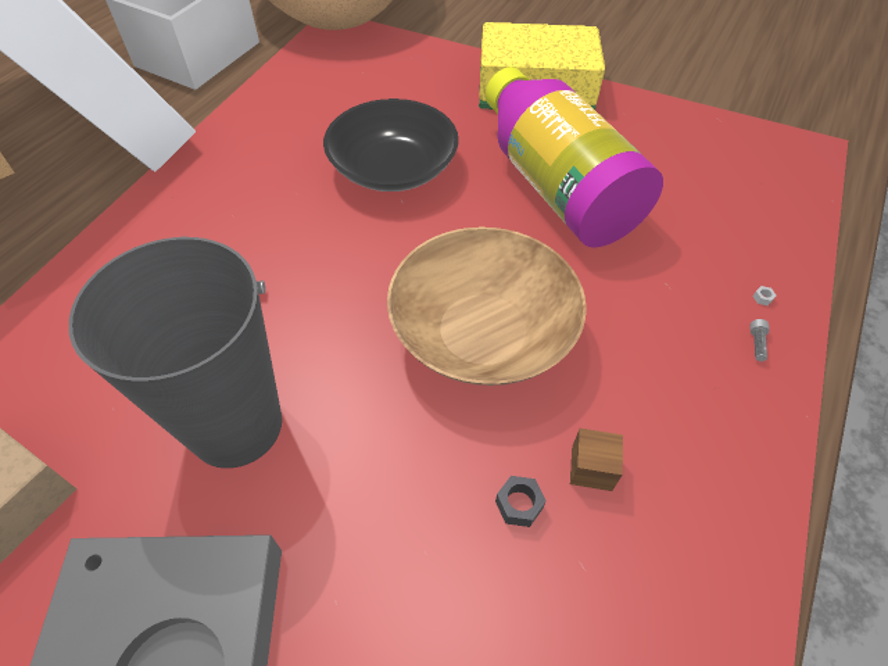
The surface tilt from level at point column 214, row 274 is 84 degrees.
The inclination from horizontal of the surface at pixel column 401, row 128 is 42 degrees.
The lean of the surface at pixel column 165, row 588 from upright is 90 degrees.
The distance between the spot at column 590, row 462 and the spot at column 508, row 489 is 3.9 centimetres.
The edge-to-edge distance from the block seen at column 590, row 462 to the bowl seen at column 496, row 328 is 3.1 centimetres.
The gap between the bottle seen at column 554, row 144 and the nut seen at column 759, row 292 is 7.6 centimetres.
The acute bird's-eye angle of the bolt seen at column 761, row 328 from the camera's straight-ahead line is 13 degrees.
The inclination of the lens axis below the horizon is 55 degrees.
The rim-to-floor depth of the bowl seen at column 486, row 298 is 2.7 centimetres.
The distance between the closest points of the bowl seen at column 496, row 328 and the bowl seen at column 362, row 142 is 5.5 centimetres.
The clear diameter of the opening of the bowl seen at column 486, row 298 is 9.9 centimetres.
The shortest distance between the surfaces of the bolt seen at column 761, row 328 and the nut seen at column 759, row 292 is 1.8 centimetres.
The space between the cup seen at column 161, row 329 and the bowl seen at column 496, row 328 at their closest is 6.0 centimetres.
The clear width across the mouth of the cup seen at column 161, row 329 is 6.4 centimetres.
